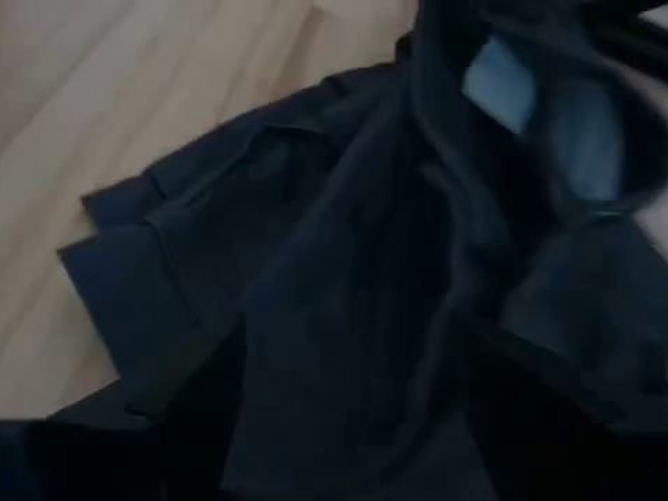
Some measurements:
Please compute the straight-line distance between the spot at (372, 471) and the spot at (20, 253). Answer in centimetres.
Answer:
19.6 centimetres
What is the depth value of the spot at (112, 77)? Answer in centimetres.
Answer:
28.2 centimetres
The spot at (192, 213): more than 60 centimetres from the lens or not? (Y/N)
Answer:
N
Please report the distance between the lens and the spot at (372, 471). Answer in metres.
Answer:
0.203 metres
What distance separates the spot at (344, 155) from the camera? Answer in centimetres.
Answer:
27.3 centimetres
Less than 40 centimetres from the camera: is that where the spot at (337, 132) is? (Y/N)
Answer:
Y
